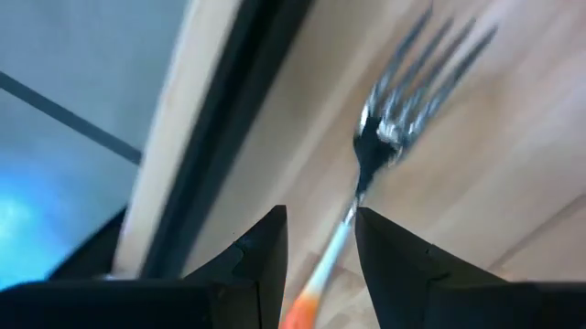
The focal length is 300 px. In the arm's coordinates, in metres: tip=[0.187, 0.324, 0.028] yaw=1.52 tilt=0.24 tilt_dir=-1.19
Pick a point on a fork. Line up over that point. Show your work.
Fork: at (380, 137)
Going straight down, the gripper lands at: (332, 177)
Gap right in the image ≈ 0.020 m
Gap up in the image ≈ 0.021 m
Image right, in the arm's axes = (cos(yaw), sin(yaw)) = (cos(1.52), sin(1.52)) = (0.051, 0.999)
Image up, in the arm's axes = (-sin(yaw), cos(yaw)) = (-0.999, 0.051)
Move = gap right × image right + gap up × image up = 0.020 × (0.051, 0.999) + 0.021 × (-0.999, 0.051) = (-0.020, 0.021) m
Goal = tip + move = (0.187, 0.324) + (-0.020, 0.021) = (0.167, 0.345) m
Length of the move = √((-0.020)² + 0.021²) = 0.029 m
Already lined up (within 0.02 m)? 0.029 ≥ 0.02, so no
